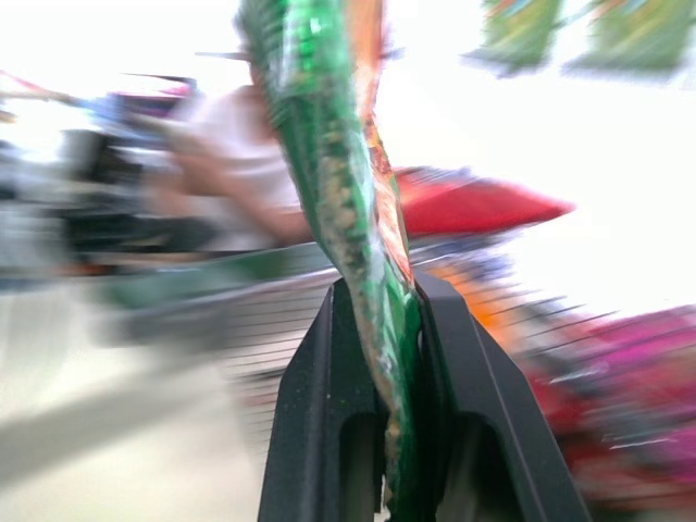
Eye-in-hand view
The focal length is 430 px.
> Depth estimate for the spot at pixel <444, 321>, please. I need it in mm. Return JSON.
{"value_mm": 70}
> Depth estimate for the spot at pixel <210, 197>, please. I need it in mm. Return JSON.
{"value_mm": 874}
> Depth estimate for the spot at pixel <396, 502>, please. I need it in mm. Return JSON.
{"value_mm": 63}
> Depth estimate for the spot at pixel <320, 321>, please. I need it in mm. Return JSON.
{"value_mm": 73}
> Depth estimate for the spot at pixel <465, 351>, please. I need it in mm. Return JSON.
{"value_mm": 66}
